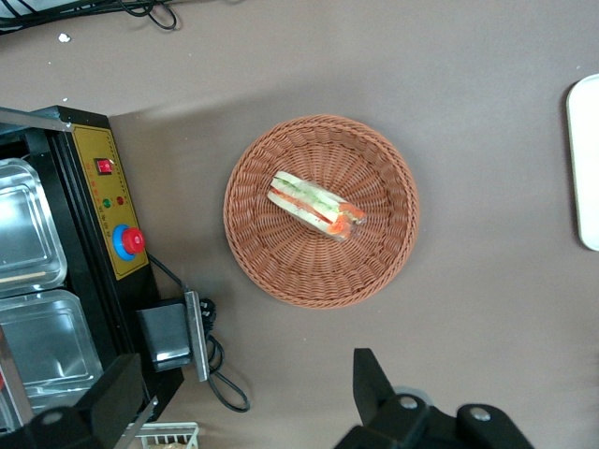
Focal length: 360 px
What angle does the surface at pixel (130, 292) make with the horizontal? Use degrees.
87

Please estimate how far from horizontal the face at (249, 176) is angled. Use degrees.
55

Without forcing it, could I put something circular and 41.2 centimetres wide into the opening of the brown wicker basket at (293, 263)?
no

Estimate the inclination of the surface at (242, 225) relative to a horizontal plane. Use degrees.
55

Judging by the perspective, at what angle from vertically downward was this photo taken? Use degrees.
11

